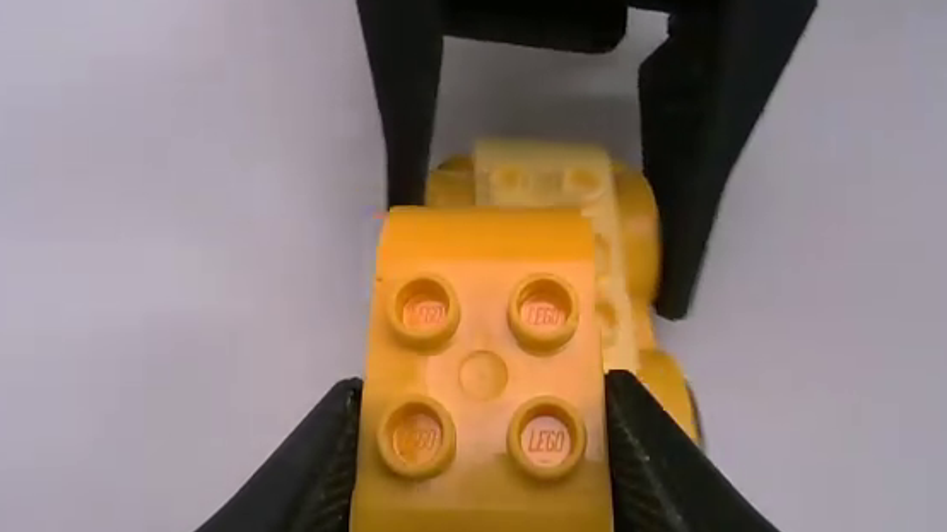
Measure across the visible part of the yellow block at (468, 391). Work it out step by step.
True size ≈ 3.0 cm
Edge pixels: (364, 391), (602, 391)
Size in the image = 602 - 364 = 238 px
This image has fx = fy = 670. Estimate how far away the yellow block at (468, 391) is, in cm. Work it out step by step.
Distance = focal length · true size / size in the image = 670 · 3.0 / 238 = 8.4 cm
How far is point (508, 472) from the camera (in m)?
0.08
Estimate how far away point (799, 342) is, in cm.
17.3
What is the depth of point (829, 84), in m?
0.22
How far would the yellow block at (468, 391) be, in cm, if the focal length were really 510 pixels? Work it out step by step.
Distance = focal length · true size / size in the image = 510 · 3.0 / 238 = 6.4 cm
